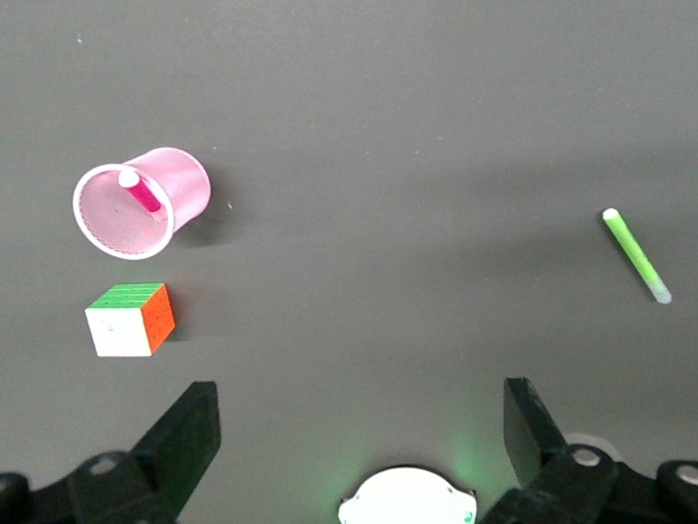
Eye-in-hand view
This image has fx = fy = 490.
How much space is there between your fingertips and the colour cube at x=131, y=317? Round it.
0.44 m
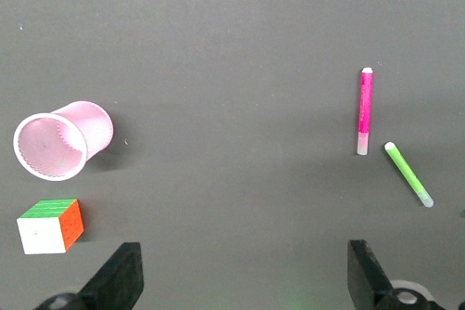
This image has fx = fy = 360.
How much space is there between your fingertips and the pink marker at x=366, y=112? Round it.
0.41 m
